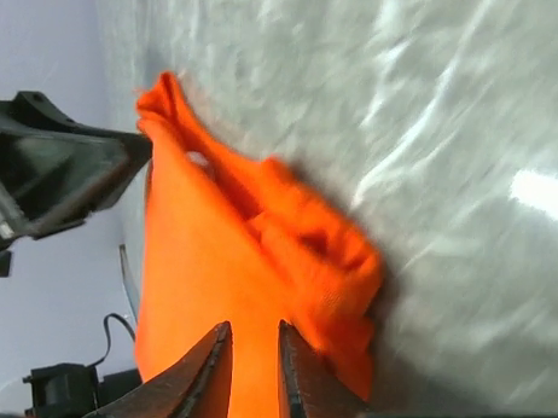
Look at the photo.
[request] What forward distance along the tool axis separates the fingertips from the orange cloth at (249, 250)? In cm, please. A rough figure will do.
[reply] Approximately 3 cm.
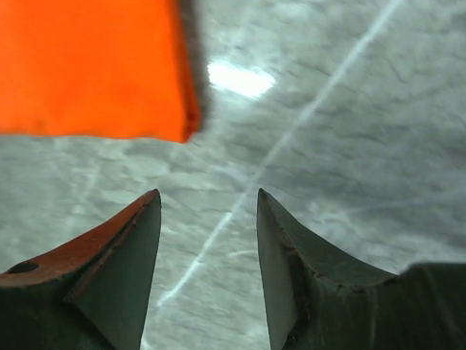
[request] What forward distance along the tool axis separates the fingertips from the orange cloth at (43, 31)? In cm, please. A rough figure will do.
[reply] Approximately 7 cm.
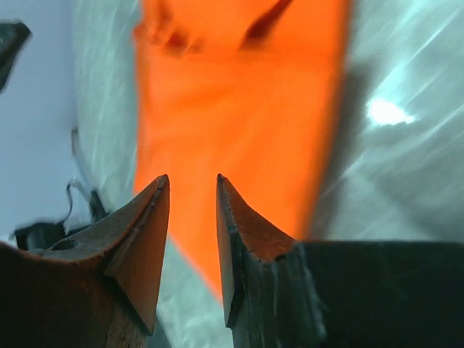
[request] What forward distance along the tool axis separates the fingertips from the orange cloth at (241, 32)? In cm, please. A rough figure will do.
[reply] Approximately 8 cm.
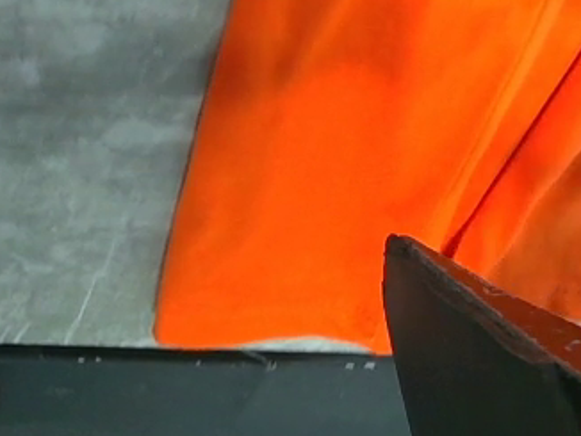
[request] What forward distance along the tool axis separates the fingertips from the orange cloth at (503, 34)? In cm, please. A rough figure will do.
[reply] Approximately 9 cm.
